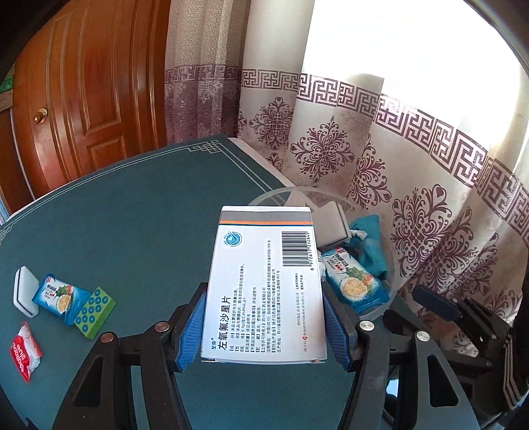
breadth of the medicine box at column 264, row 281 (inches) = 2.5
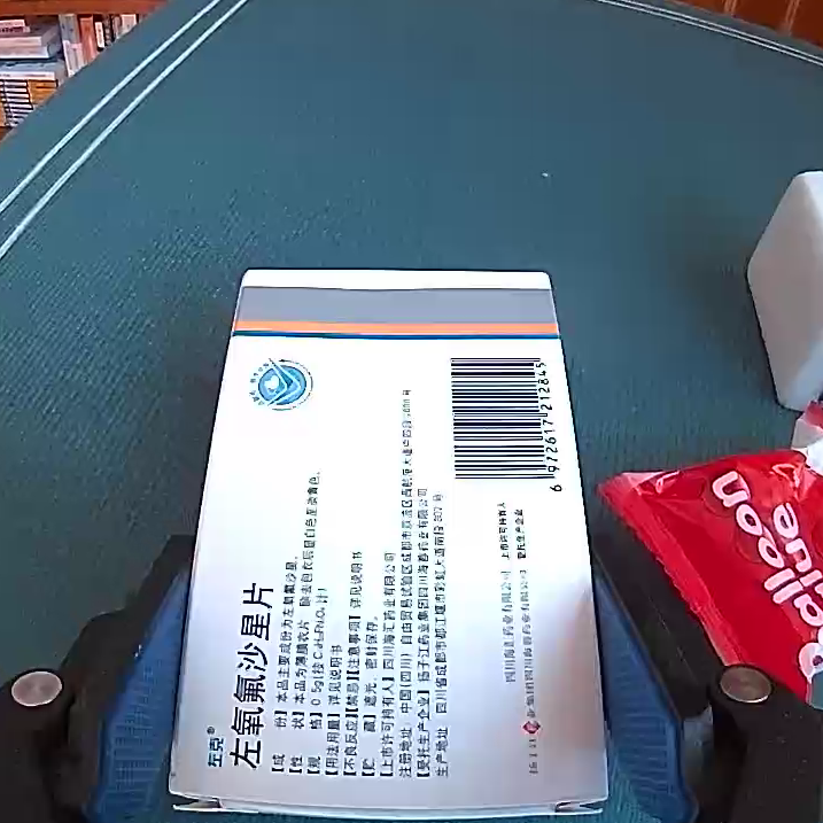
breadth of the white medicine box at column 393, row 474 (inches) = 2.5
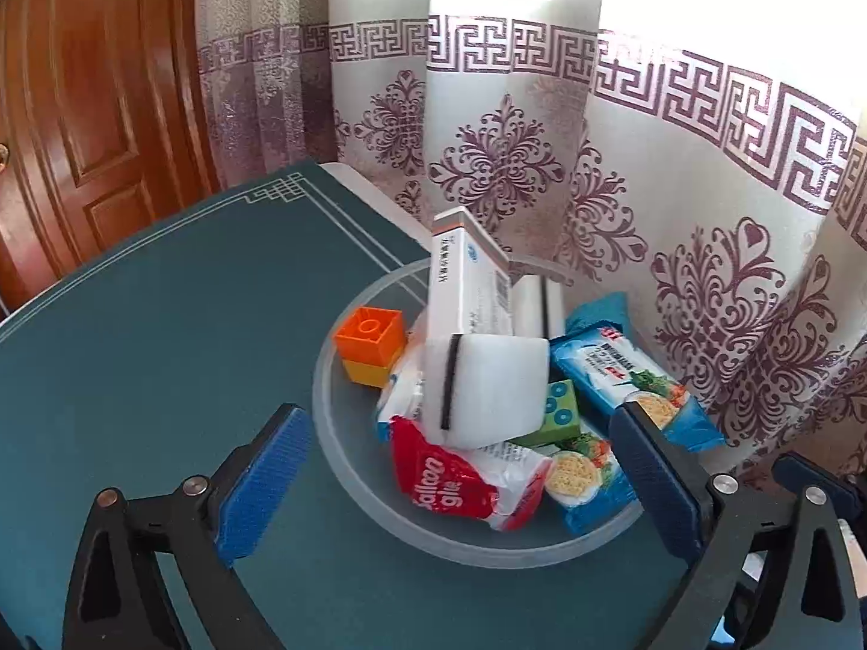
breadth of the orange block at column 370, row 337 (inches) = 1.7
